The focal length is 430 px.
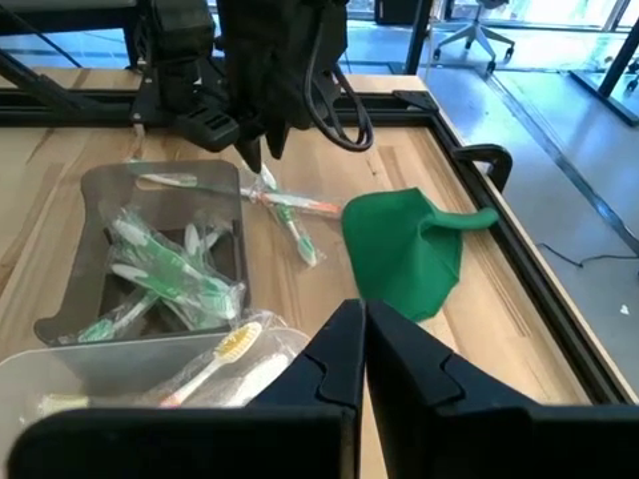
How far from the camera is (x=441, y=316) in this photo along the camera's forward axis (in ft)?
1.337

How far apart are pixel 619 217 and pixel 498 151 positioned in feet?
6.167

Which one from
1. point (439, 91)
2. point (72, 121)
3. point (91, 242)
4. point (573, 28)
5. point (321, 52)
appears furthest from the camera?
point (573, 28)

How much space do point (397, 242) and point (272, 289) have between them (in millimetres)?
129

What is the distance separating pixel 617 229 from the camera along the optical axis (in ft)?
6.369

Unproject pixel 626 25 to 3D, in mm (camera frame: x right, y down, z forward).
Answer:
(2779, -1934, 3809)

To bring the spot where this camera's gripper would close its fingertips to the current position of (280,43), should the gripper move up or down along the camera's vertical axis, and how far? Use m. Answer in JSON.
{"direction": "up", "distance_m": 0.170}

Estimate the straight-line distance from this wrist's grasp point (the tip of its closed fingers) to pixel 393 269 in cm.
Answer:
30.6

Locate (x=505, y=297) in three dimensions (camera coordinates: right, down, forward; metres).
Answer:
(0.187, 0.058, 0.430)

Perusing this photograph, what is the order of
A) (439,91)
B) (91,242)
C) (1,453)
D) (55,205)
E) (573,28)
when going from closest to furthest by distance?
(1,453) → (91,242) → (55,205) → (439,91) → (573,28)

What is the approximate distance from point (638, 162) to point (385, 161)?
2525 mm

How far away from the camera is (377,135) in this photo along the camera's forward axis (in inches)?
25.14

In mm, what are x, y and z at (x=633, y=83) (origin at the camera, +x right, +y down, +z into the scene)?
(2371, -1182, 3181)

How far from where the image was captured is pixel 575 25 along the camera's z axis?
3.784 m

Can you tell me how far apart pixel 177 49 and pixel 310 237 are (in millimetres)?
292

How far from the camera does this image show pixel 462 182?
0.564 meters

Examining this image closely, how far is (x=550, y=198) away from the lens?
207.9cm

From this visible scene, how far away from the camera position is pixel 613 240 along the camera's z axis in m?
1.883

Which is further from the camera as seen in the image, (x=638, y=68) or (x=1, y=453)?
(x=638, y=68)

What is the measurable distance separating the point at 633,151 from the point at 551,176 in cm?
71.8

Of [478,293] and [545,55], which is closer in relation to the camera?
[478,293]

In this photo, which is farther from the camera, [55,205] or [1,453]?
[55,205]

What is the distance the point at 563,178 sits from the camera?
7.276ft

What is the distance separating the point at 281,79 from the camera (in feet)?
1.237

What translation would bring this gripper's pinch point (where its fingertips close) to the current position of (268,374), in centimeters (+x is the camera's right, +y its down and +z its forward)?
(-4.3, 6.1, 14.7)

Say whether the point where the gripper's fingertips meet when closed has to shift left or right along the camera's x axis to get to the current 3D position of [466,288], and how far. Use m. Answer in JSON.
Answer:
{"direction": "right", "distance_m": 0.137}

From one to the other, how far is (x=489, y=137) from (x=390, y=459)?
2669 millimetres
